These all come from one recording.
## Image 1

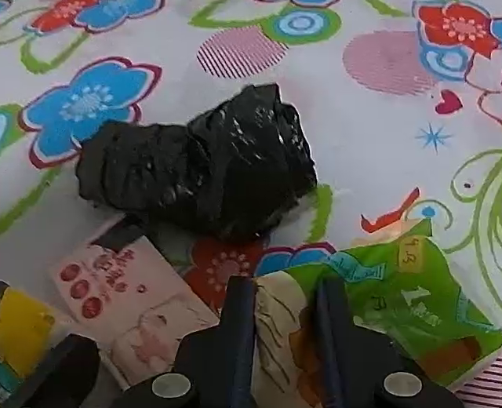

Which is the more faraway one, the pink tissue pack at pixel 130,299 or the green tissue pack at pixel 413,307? pink tissue pack
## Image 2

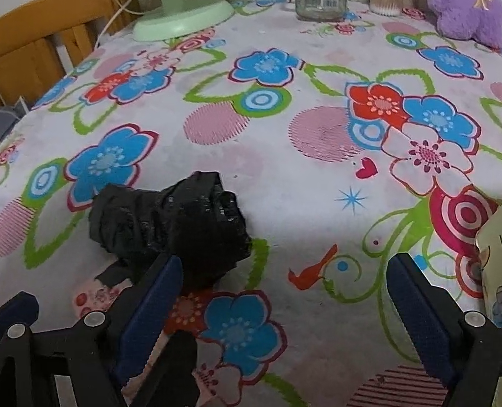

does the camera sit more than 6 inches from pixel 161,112 Yes.
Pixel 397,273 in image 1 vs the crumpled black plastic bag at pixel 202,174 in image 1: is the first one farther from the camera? No.
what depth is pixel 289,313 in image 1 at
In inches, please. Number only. 4.9
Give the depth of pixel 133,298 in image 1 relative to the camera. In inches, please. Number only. 6.4
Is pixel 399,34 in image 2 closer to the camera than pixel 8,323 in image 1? No.
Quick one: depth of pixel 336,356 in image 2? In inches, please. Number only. 4.7
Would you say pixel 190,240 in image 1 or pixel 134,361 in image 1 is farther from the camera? pixel 190,240 in image 1
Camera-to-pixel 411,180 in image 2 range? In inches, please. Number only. 6.8
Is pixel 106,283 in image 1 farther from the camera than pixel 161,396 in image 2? Yes.
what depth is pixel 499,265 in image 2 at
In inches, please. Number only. 4.0
